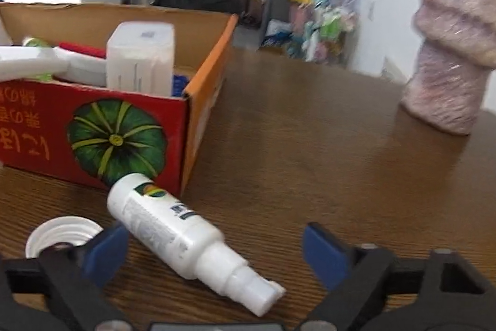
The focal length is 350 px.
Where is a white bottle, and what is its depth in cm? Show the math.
Pixel: (191, 245)
Opposite edges: (172, 269), (211, 225)
Apparent size = sqrt((211 - 172)^2 + (269 - 225)^2) = 59 px
Actual size ≈ 2.7 cm
Depth = focal length * actual size / apparent size = 350 * 2.7 / 59 = 16.0 cm
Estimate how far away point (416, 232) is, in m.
0.21
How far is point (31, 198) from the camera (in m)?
0.19
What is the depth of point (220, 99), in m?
0.34
